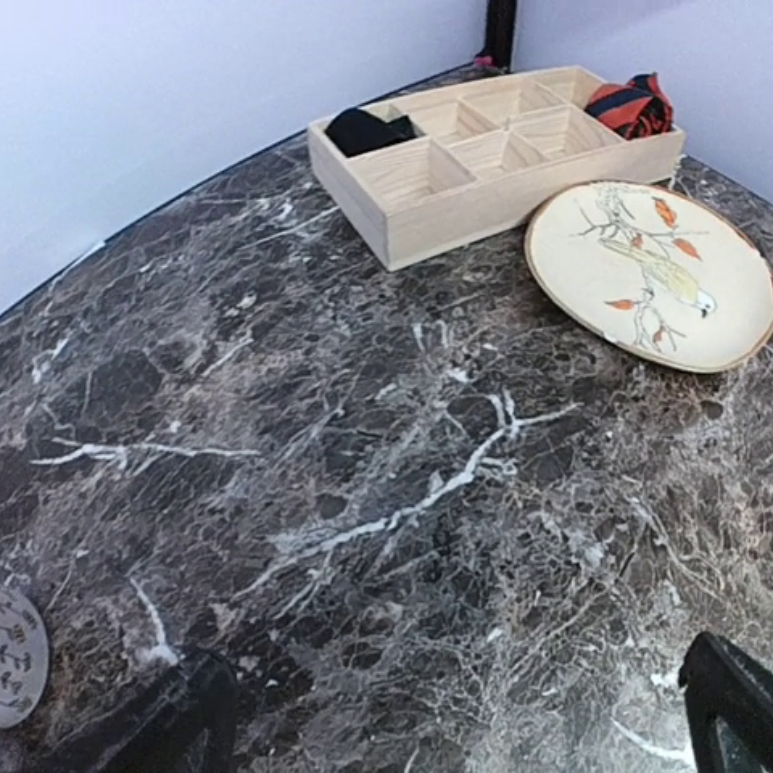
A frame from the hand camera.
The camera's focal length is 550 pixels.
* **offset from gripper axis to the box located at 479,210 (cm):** right by 1.8, up by 4.7
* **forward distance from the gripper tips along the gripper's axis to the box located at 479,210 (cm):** 35.5
